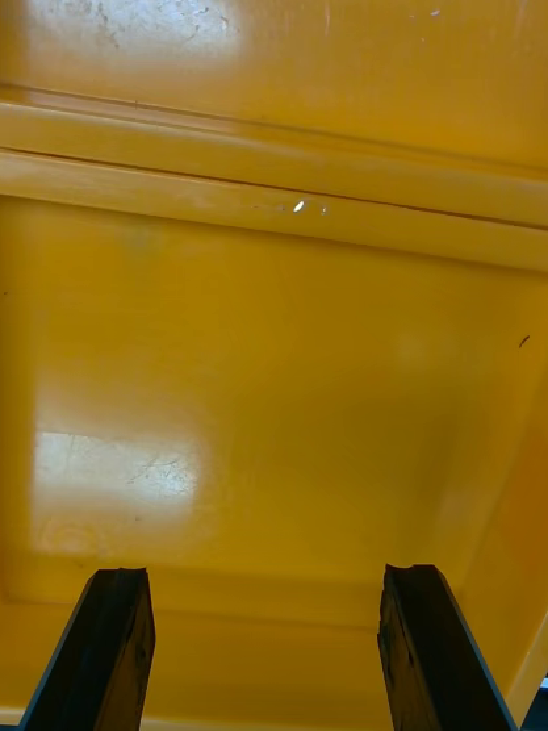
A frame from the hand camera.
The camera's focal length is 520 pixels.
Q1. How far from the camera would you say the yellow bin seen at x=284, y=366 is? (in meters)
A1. About 0.276m from the camera.

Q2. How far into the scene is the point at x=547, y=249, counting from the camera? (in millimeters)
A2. Its depth is about 187mm.

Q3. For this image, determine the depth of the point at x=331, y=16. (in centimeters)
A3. It's 20.9cm away.

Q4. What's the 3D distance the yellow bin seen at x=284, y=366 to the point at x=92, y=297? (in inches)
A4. Roughly 4.1in.

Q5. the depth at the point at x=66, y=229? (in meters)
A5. Estimated at 0.242m.

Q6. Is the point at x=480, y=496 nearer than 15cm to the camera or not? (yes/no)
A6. No.

